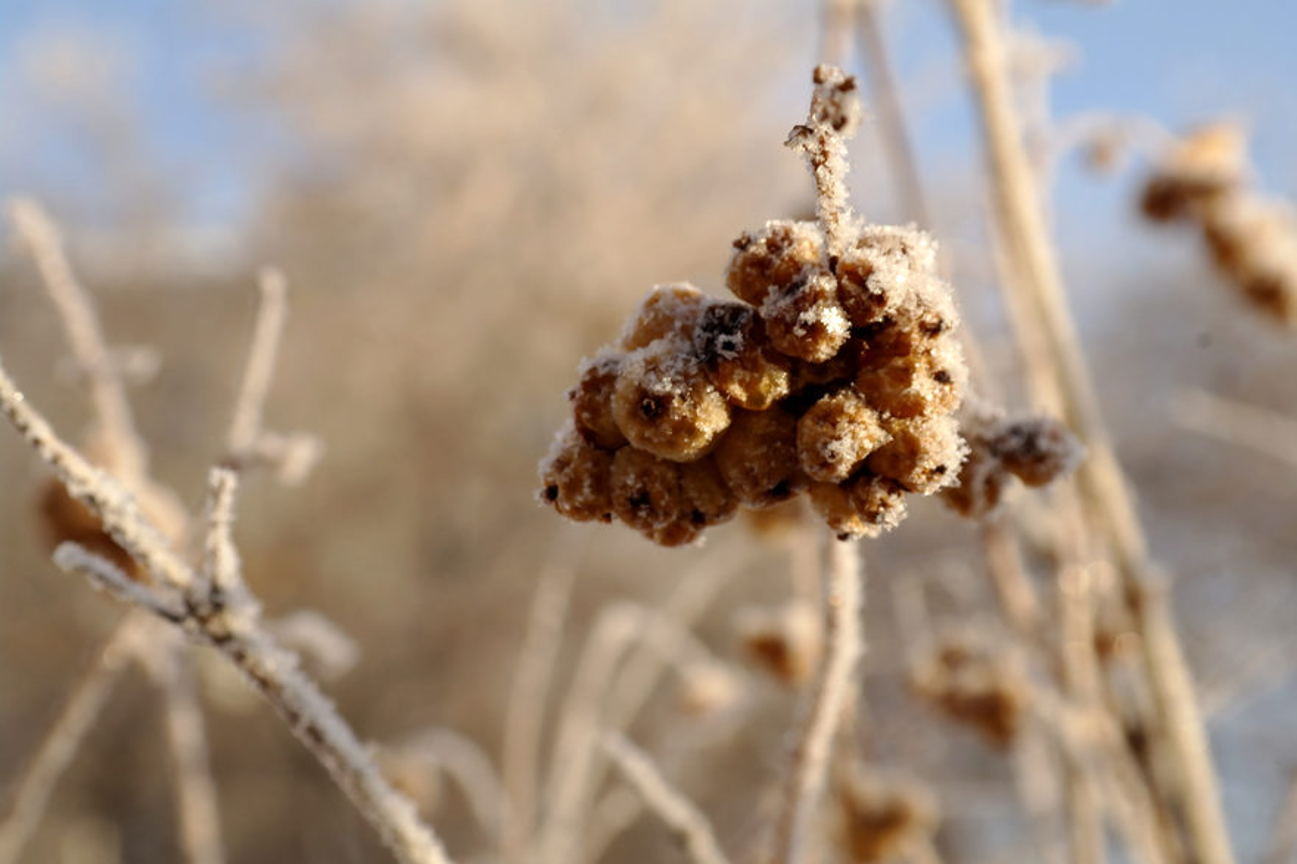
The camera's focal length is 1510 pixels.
the frost-covered seed cluster at pixel column 775, row 376 long side: 2.5 cm
